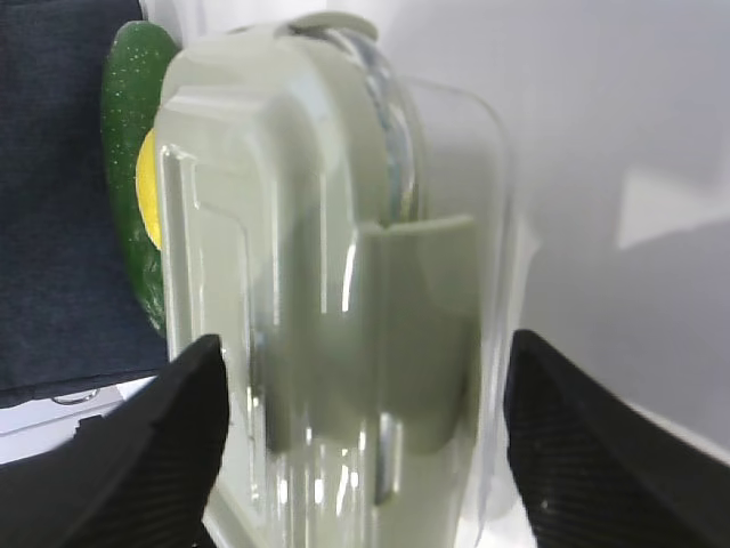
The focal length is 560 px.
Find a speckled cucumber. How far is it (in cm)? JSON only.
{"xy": [143, 51], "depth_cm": 29.9}
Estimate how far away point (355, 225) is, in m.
0.10
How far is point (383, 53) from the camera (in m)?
0.17
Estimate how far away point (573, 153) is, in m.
0.12
